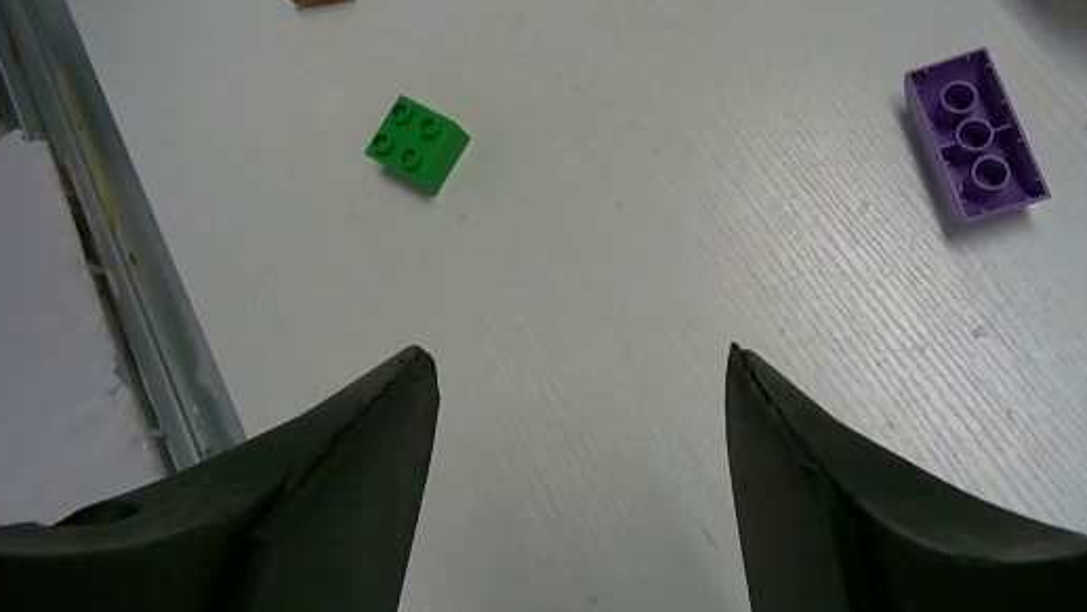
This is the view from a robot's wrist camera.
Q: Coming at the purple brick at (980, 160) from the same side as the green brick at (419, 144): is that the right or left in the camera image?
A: left
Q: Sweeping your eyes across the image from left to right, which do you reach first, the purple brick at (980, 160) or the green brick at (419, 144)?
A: the green brick
